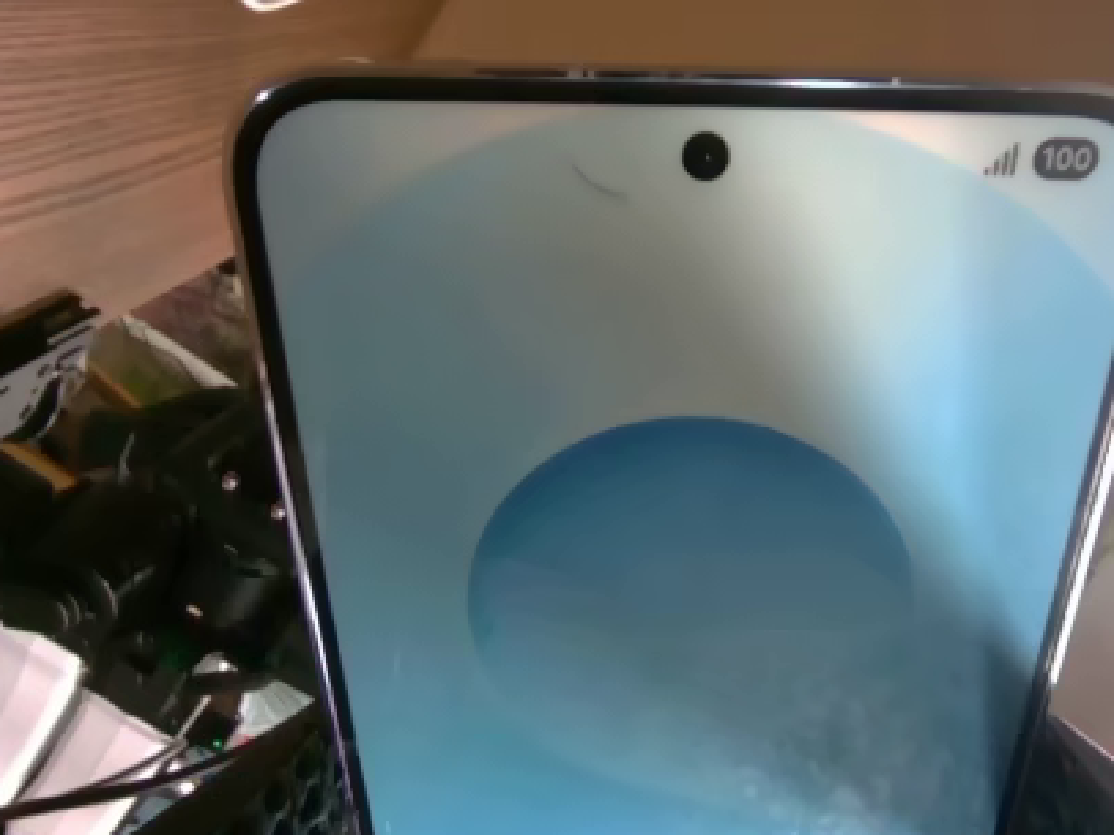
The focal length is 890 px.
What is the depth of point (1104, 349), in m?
0.071
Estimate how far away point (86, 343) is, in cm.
56.1
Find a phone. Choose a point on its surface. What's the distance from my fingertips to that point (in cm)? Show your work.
Where the fingertips would meet: at (674, 755), depth ≈ 9.5 cm
Phone: at (702, 327), depth ≈ 7.1 cm
Forward = object depth - fingertip depth = 7.1 - 9.5 = -2.4 cm
Right of the fingertips ≈ 0.2 cm
Down from the fingertips ≈ -4.3 cm
Distance = sqrt(forward^2 + right^2 + down^2) = sqrt((-2.4)^2 + 0.2^2 + (-4.3)^2) = 4.9 cm
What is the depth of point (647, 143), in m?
0.066
